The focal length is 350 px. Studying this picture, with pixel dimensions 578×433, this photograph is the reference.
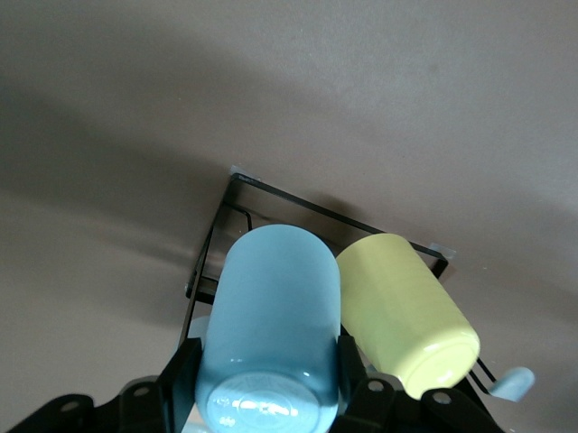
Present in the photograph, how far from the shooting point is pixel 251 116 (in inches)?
10.99

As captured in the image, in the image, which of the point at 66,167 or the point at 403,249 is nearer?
the point at 403,249

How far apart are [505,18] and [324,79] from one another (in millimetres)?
146

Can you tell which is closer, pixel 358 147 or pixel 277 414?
pixel 277 414

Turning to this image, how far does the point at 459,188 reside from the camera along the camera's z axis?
327mm

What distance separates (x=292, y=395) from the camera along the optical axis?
122 mm

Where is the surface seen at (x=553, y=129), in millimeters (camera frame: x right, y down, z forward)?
(235, -82, 311)

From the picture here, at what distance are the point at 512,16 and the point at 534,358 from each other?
40.6 centimetres

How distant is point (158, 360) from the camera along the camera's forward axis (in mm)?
379

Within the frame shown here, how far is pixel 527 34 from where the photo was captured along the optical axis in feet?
0.899

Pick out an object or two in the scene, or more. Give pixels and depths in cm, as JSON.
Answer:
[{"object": "smooth yellow cup", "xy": [408, 311], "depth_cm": 20.5}, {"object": "glossy blue cup", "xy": [271, 333], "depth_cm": 13.1}]

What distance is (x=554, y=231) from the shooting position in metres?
0.361

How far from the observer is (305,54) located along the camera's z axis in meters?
0.264

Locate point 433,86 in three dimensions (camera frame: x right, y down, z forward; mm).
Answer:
(116, -110, 284)

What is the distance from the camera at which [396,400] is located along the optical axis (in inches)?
4.36

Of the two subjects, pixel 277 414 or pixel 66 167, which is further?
pixel 66 167

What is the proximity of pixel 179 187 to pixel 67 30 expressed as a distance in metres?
0.133
